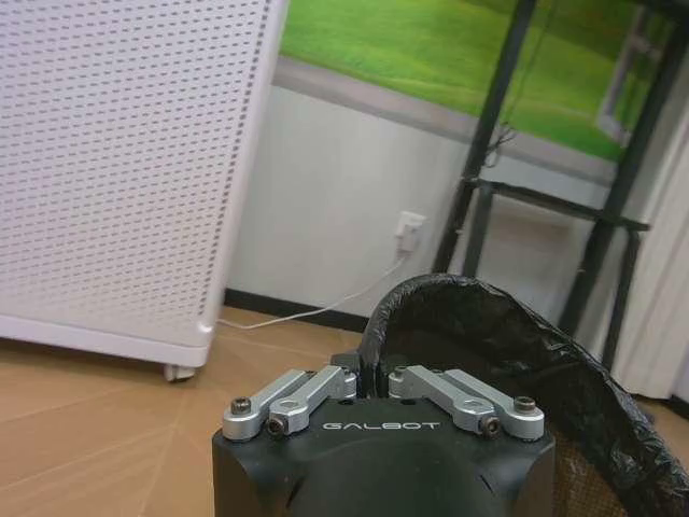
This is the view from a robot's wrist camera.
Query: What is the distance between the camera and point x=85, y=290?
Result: That's 0.771 metres.
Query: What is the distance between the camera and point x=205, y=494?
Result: That's 0.621 metres.
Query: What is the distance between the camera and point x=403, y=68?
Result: That's 1.262 metres.
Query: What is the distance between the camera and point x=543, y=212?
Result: That's 1.446 metres.
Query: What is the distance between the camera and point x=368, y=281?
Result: That's 1.411 metres.
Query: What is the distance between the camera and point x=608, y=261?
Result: That's 1.426 metres.
